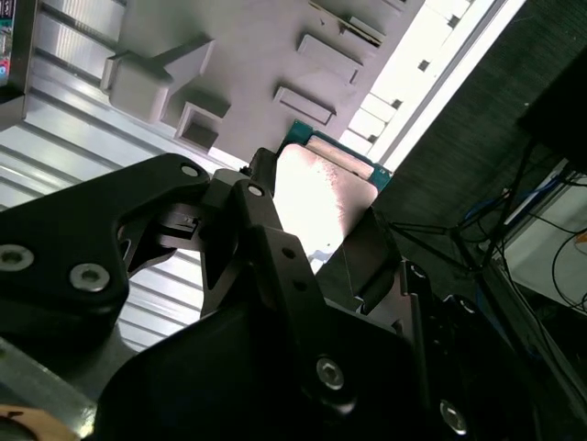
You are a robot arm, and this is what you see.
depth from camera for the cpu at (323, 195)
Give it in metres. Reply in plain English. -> In camera coordinates, the cpu at (323, 195) has a depth of 0.149 metres.
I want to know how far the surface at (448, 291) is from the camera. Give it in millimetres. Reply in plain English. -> The camera is separated from the surface at (448, 291) by 1559 millimetres.
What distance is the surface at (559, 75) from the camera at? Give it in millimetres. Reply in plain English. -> From the viewpoint of this photo, the surface at (559, 75) is 1092 millimetres away.
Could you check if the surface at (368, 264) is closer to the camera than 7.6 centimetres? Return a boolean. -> False
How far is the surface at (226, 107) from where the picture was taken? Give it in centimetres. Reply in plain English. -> The surface at (226, 107) lies at roughly 33.7 centimetres from the camera.
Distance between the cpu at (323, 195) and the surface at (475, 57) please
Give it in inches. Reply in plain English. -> The segment joining the cpu at (323, 195) and the surface at (475, 57) has a length of 10.3 inches.
